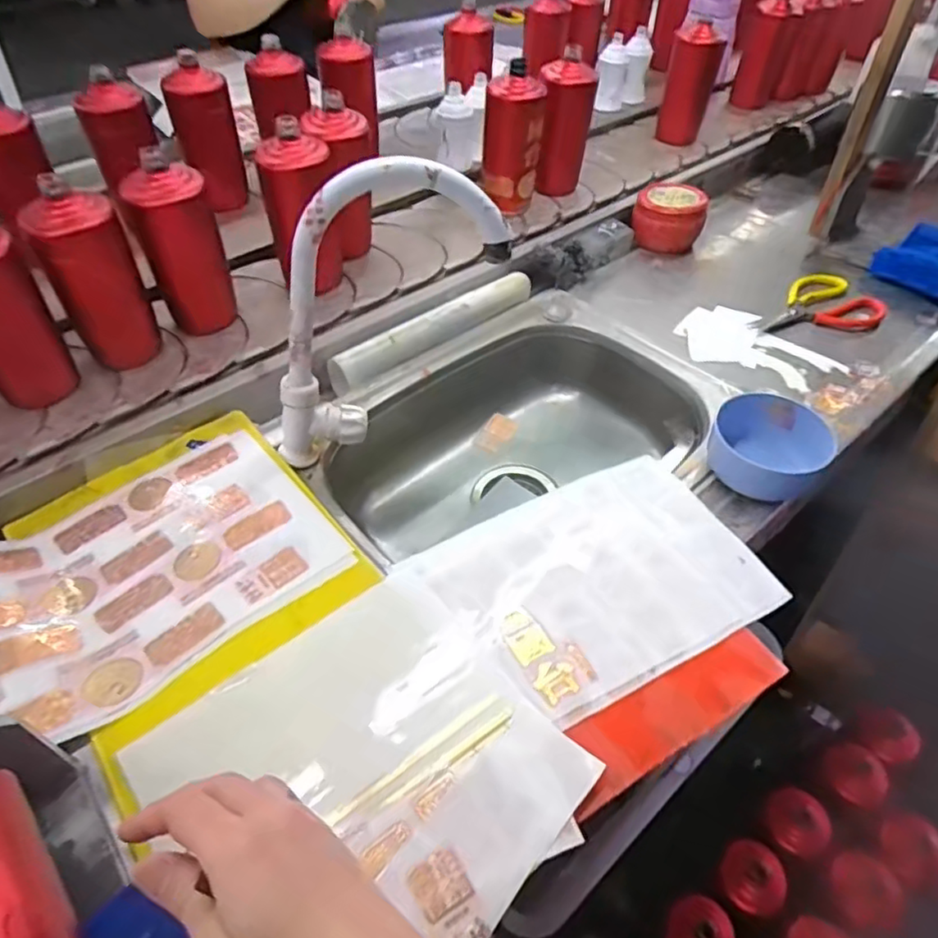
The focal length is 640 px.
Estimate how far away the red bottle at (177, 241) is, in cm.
69.9
